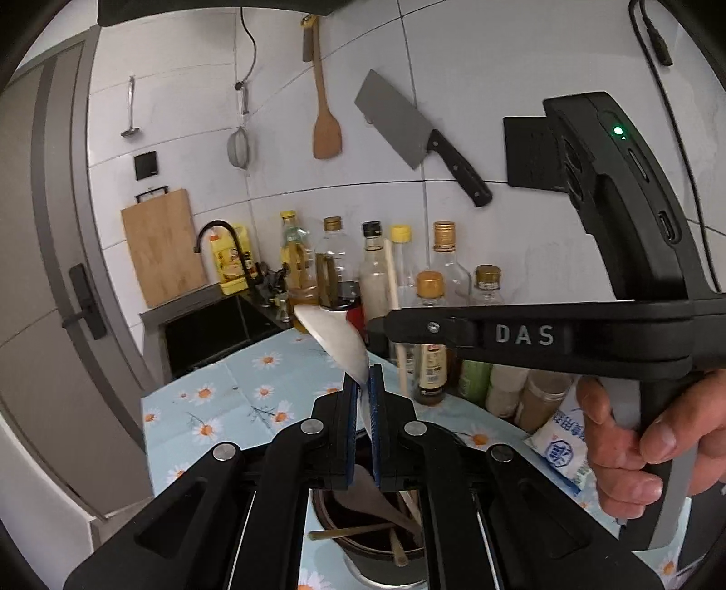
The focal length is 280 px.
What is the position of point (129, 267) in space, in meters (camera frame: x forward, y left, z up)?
(0.711, 0.818, 0.127)

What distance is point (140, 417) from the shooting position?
837 millimetres

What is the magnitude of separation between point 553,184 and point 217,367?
67.3 centimetres

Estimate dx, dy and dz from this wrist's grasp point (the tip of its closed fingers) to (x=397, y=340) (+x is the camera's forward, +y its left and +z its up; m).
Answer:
(0.029, -0.019, 0.014)

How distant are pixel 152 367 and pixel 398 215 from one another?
68.3cm

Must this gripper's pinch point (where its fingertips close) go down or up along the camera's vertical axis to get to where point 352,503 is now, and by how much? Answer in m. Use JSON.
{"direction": "down", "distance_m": 0.120}

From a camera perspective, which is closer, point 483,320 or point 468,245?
point 483,320

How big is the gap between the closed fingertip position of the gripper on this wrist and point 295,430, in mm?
57

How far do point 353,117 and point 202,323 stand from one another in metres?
0.813

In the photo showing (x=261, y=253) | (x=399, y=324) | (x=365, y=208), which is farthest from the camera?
(x=261, y=253)

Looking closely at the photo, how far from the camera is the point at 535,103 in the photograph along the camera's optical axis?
0.218 metres

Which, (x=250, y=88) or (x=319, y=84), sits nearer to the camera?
(x=319, y=84)

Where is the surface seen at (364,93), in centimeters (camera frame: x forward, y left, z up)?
(38.0, 0.1, 35.8)

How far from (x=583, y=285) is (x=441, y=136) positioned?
0.877 feet

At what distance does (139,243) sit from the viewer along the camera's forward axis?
708mm

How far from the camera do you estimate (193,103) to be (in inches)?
26.54

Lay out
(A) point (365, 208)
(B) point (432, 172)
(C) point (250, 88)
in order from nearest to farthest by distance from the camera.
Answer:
(B) point (432, 172) < (A) point (365, 208) < (C) point (250, 88)

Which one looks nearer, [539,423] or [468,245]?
[539,423]

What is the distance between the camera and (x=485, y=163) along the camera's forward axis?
30.8cm

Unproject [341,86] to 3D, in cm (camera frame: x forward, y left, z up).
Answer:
(42.1, 4.4, 42.0)

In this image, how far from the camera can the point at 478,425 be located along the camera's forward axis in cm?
35.0

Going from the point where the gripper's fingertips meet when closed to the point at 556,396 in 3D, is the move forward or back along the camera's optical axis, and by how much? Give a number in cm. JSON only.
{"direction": "forward", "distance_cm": 14.3}

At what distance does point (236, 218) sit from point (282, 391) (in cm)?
76.1

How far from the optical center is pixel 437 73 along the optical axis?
11.33 inches

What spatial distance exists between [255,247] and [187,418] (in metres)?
0.759

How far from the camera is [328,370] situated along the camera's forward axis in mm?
514

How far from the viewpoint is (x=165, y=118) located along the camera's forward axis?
2.055 ft
